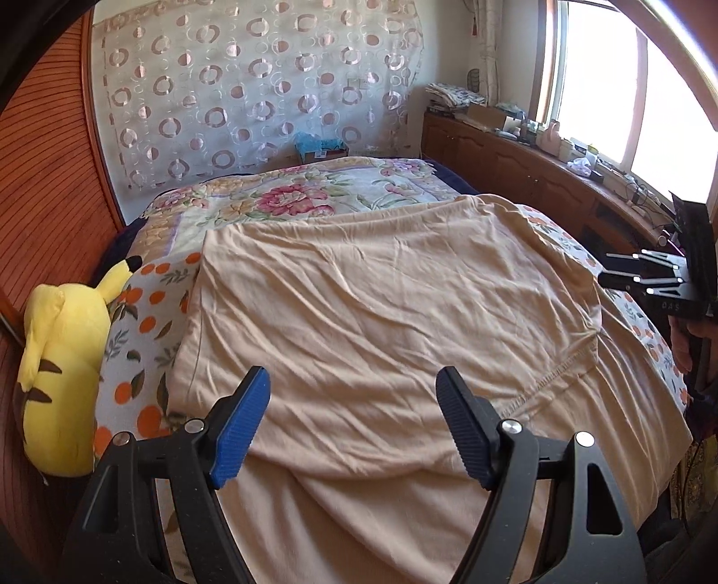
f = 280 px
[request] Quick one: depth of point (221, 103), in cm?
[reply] It's about 125.6cm away.
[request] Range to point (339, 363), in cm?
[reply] About 19.1cm.
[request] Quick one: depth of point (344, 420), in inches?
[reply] About 6.4in.
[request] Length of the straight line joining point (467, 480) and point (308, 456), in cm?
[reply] About 9.9cm, straight-line.
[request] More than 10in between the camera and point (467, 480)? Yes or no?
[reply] no
